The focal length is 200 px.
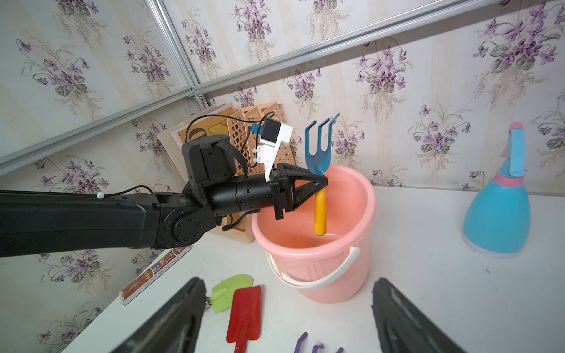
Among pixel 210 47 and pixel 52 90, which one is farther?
pixel 210 47

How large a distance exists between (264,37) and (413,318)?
2.195 feet

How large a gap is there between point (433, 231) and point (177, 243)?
506mm

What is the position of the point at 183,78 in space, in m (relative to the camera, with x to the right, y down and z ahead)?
(-0.374, -0.334, 0.730)

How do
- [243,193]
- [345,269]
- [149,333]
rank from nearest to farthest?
[149,333]
[345,269]
[243,193]

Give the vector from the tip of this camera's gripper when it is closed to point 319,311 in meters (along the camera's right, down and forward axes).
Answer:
(0.065, 0.190, 0.279)

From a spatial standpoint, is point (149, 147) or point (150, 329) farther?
point (149, 147)

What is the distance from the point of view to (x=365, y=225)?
0.27 meters

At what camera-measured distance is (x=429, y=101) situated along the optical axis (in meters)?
0.49

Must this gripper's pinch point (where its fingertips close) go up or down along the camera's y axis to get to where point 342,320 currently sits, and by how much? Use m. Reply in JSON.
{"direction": "down", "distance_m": 0.190}

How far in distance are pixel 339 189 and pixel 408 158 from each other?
0.928 feet

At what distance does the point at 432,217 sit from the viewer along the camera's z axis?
0.47 meters

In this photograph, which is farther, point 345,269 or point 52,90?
point 52,90

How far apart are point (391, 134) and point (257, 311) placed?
541mm

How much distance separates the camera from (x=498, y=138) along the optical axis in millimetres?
461

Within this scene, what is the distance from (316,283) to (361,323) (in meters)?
0.14

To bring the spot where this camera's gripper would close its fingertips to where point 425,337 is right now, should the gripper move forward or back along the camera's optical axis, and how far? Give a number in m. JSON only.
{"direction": "back", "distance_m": 0.034}

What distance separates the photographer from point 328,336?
1.112 feet

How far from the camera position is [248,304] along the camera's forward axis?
0.42m

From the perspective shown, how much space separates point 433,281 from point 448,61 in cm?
43.4

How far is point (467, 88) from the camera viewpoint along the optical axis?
0.44 m

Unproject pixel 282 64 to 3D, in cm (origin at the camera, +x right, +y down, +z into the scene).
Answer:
(-0.5, -28.8, 55.2)

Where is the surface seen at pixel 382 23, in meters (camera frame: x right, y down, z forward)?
(0.212, -0.304, 0.425)

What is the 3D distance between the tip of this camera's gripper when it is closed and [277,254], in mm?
200

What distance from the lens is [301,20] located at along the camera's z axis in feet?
1.69

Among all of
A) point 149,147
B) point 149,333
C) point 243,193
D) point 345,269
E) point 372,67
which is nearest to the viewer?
point 149,333

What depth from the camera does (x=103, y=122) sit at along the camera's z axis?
533 mm
